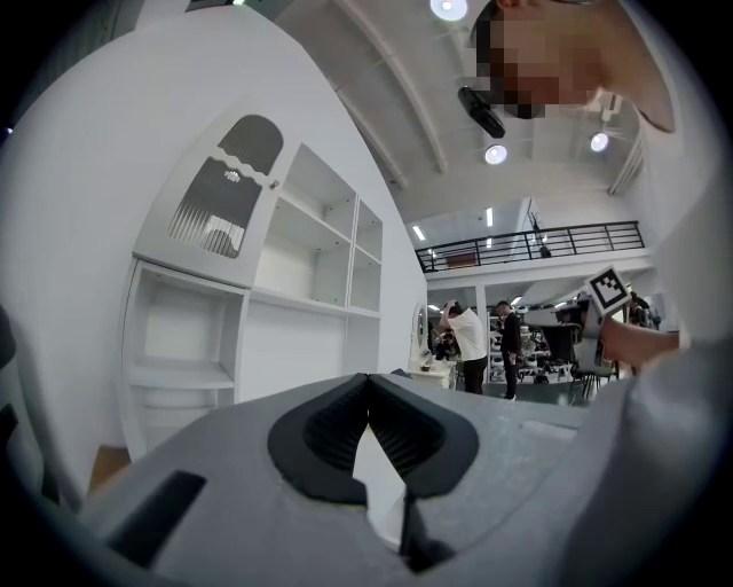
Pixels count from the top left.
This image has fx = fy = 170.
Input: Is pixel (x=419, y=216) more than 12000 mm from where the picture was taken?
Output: no
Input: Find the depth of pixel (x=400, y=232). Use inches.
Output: 83 in
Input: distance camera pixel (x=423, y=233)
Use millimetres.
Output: 5913 mm
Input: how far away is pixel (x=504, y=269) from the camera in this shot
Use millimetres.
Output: 3594 mm
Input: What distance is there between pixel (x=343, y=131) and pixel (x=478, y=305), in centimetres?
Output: 427 cm
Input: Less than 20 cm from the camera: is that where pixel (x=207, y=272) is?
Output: no
